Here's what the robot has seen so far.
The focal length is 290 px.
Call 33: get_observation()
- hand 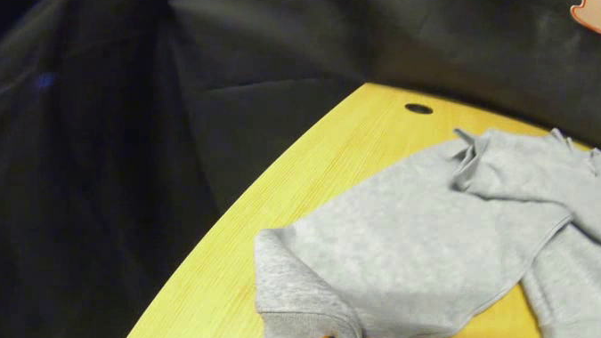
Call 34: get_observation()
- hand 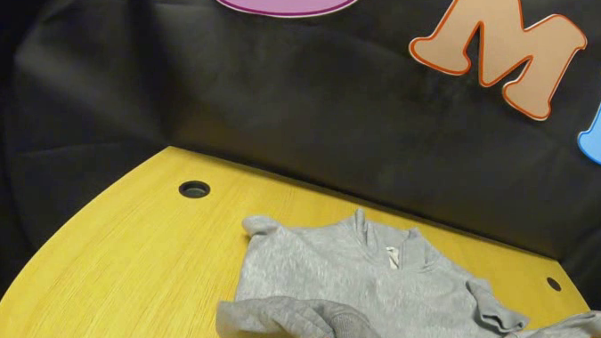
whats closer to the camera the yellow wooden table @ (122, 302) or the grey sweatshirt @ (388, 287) the yellow wooden table
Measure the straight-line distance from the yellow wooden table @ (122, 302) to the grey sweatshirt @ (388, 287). roughly 30.5 cm
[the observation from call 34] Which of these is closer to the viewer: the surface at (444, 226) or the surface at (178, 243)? the surface at (178, 243)
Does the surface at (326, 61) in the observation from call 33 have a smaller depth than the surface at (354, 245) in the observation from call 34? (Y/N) N
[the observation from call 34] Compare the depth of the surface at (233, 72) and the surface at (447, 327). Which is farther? the surface at (233, 72)
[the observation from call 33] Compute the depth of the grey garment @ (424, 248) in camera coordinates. roughly 20.2 cm
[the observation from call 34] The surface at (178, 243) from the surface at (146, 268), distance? roughly 5.7 cm
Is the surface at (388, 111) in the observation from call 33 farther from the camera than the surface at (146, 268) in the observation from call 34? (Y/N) Y
